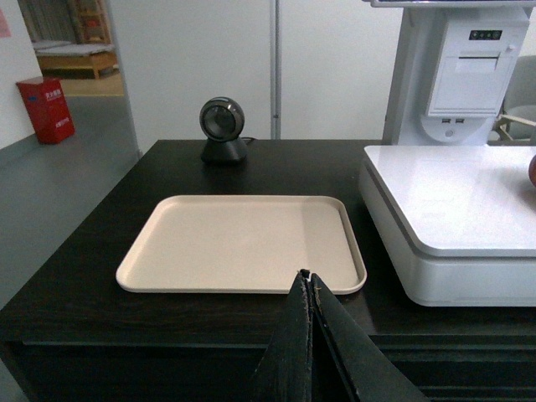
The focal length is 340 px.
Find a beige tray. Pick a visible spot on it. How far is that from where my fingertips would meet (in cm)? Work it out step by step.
Where the fingertips would meet: pixel (305, 285), depth: about 10.0 cm
Beige tray: pixel (199, 243), depth: about 48.2 cm
Ahead = object depth - fingertip depth = 48.2 - 10.0 = 38.2 cm
Right of the fingertips: about -11.8 cm
Down from the fingertips: about 2.7 cm
Straight-line distance = sqrt(ahead^2 + right^2 + down^2) = sqrt(38.2^2 + (-11.8)^2 + 2.7^2) = 40.1 cm
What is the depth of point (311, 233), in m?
0.499
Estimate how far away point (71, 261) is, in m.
0.451
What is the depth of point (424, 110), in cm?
59.6
